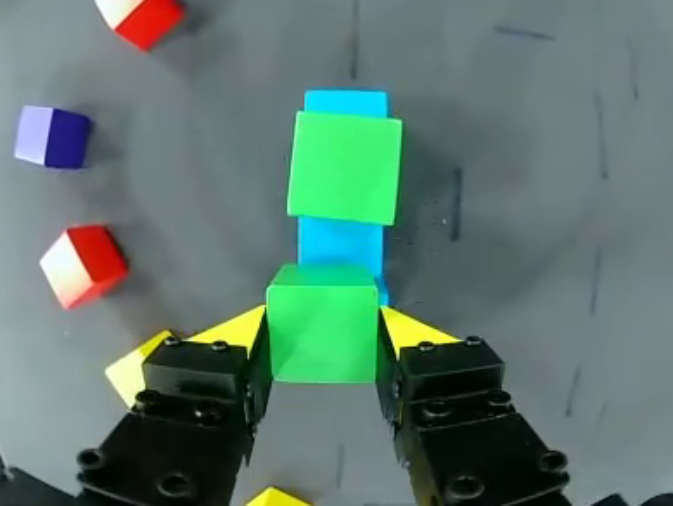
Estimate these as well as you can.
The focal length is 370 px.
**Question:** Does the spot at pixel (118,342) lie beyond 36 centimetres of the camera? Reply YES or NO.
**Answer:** NO

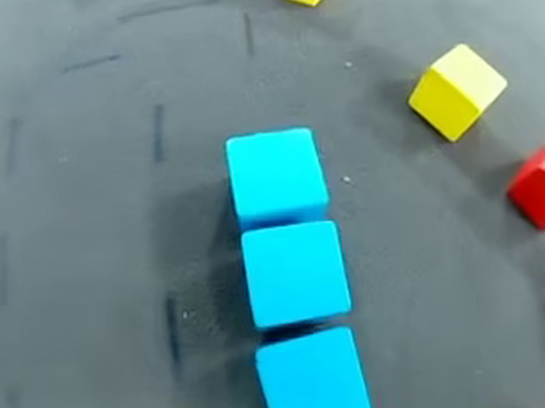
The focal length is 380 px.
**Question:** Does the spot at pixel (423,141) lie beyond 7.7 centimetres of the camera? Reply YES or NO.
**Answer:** YES

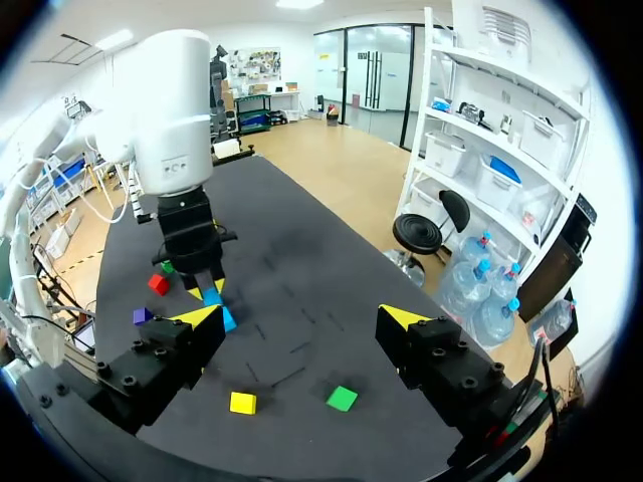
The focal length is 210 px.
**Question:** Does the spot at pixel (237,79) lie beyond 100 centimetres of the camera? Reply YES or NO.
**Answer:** YES

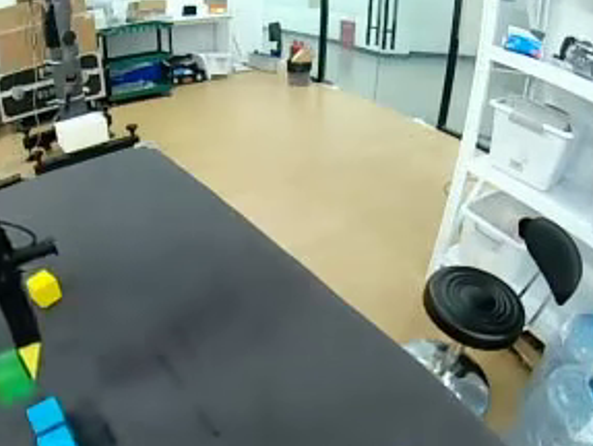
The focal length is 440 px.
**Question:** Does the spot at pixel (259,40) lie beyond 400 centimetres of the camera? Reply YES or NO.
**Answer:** YES

